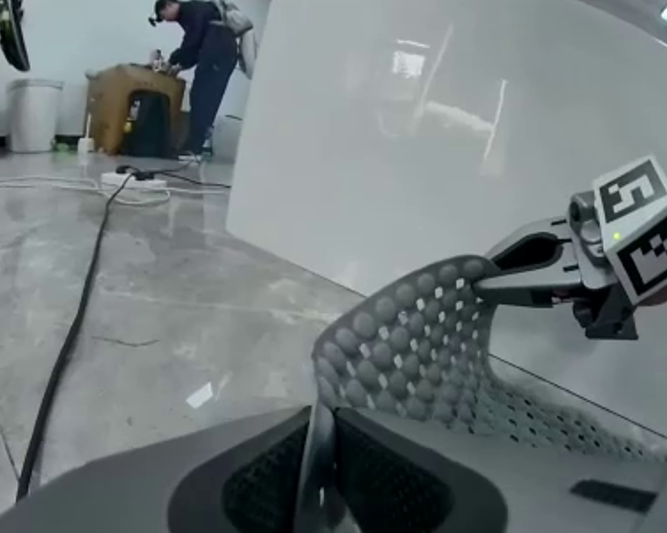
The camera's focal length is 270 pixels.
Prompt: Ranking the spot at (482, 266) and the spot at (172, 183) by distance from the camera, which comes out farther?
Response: spot at (172, 183)

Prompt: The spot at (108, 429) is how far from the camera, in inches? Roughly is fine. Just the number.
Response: 5

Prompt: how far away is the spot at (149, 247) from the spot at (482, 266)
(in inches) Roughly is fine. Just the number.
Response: 19

